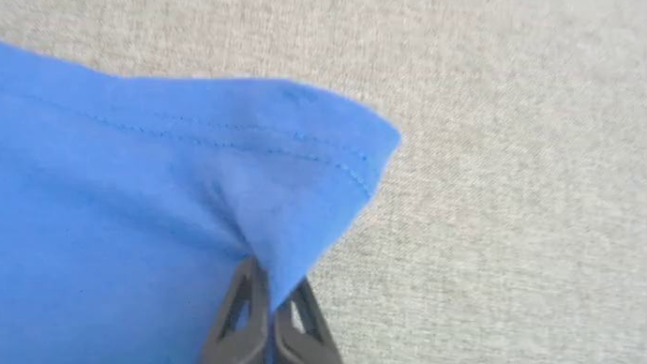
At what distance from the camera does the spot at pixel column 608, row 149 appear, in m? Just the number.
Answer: 0.183
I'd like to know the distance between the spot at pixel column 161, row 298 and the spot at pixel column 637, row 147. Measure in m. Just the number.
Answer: 0.177
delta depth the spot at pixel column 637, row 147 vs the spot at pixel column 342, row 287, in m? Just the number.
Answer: 0.050
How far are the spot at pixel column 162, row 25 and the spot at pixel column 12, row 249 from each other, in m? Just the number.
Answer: 0.081
